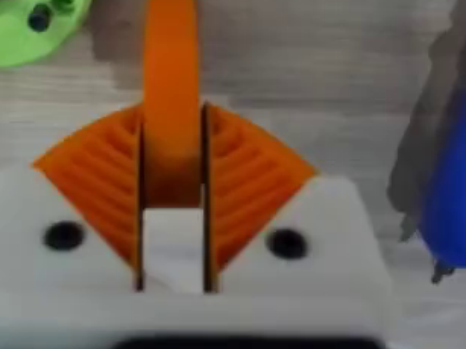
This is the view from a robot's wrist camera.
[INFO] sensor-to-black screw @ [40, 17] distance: 21.6 cm
